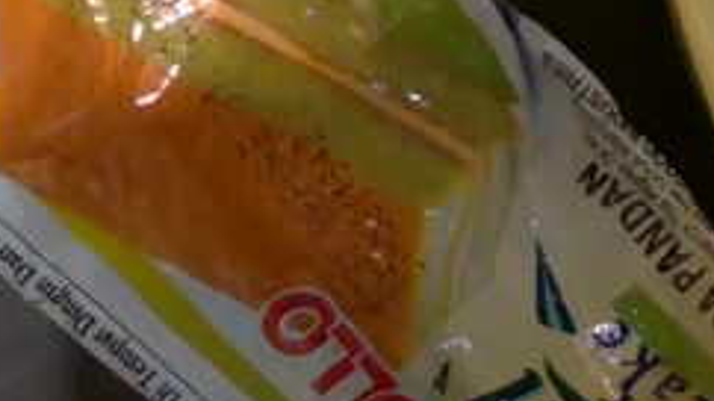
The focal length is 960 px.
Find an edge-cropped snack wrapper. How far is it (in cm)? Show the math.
Pixel: (122, 10)
Opposite edges: (137, 387), (556, 42)
Apparent span = sqrt((556 - 137)^2 + (387 - 42)^2) = 543 px
Physical span: about 5.3 cm
Distance = focal length * physical span / apparent span = 960 * 5.3 / 543 = 9.4 cm
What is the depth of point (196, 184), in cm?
9.1
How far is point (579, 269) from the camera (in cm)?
9.7
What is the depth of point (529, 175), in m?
0.095
